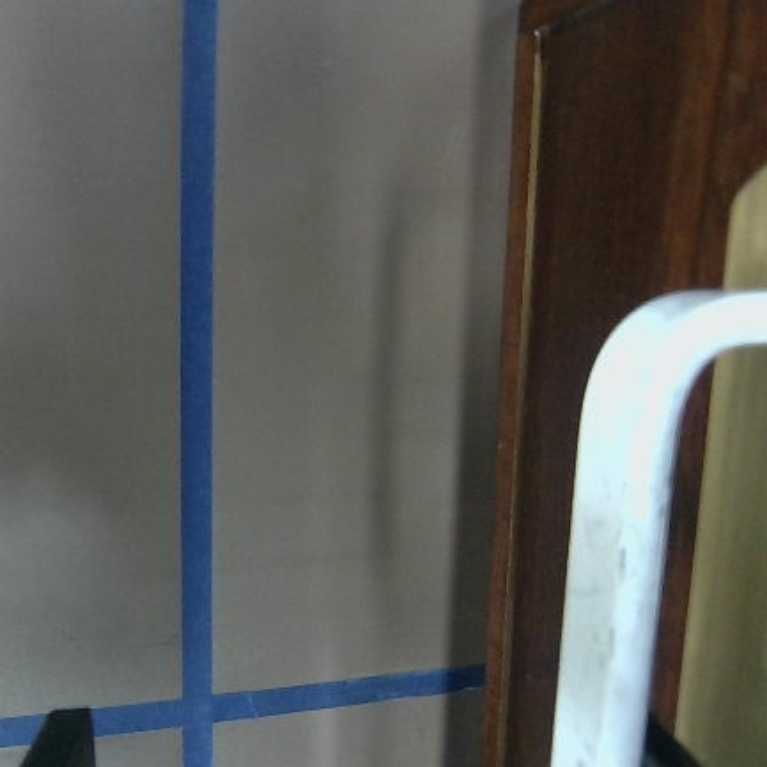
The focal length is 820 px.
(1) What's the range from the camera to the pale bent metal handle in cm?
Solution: 13.3
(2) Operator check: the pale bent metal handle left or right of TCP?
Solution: right
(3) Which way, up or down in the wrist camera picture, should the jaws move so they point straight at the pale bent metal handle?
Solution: up
